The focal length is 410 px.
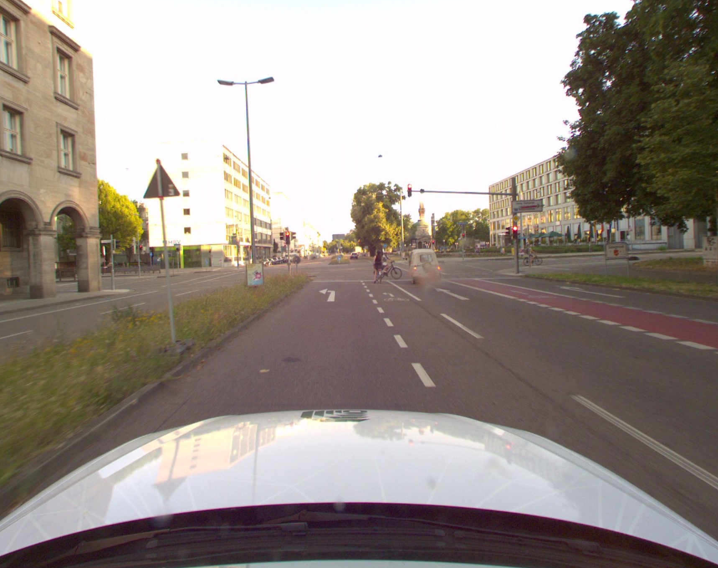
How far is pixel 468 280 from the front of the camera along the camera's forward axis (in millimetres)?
22101

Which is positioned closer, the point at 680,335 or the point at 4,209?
the point at 680,335

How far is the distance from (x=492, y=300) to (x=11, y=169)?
20936mm

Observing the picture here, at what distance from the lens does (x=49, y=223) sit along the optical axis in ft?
62.9

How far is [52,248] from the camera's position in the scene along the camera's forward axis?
1949 centimetres

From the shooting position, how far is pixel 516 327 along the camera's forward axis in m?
8.59

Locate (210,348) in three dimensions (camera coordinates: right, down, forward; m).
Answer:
(-2.36, 1.00, 6.31)

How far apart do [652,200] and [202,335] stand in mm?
20772

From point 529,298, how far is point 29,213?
72.8ft

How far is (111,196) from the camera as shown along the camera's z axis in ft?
211

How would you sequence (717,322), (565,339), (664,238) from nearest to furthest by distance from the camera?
(565,339) < (717,322) < (664,238)

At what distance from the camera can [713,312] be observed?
1035cm

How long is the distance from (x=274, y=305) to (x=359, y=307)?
2.43m

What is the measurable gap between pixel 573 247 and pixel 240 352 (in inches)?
3035

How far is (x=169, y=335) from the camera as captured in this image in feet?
20.6

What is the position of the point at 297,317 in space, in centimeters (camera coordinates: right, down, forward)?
(-154, 80, 993)

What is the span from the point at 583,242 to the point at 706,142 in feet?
252

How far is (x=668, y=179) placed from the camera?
1358 cm

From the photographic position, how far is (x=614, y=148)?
19.9m

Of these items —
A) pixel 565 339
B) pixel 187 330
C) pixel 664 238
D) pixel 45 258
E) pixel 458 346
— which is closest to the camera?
pixel 187 330

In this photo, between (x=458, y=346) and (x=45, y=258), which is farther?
(x=45, y=258)

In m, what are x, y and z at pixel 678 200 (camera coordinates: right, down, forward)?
(9.91, -2.60, 13.35)

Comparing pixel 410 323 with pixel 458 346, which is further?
pixel 410 323
